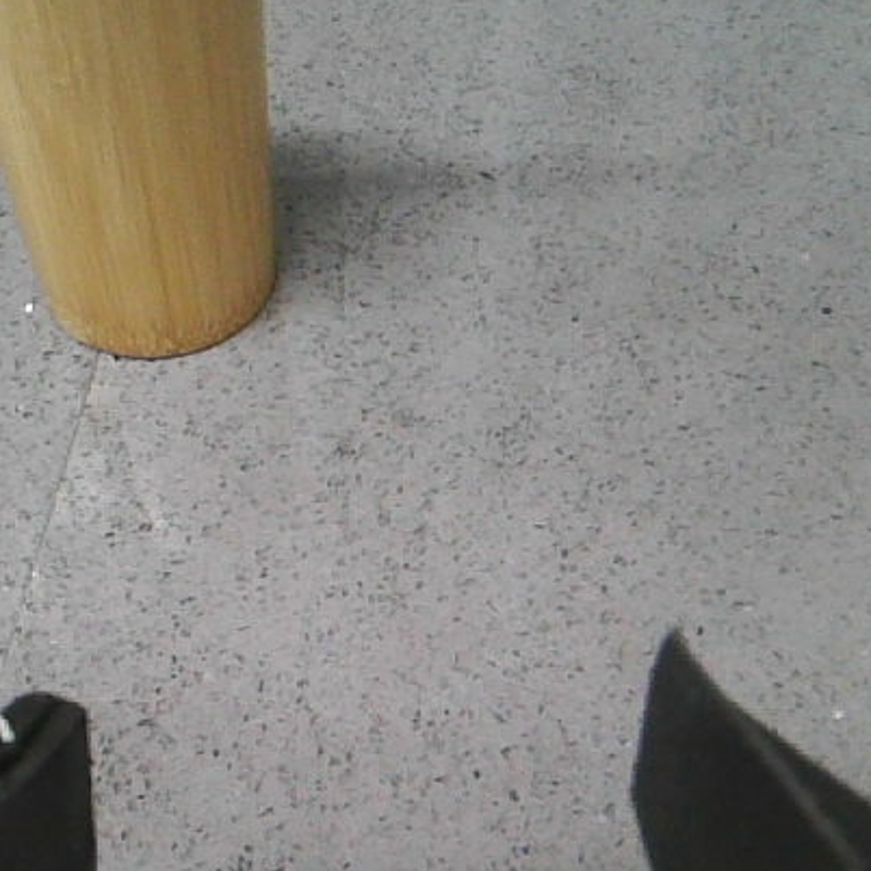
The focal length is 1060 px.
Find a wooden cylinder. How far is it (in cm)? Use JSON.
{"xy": [120, 83], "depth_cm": 26.1}
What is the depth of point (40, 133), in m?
0.28
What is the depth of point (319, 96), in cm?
42.2
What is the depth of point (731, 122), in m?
0.41
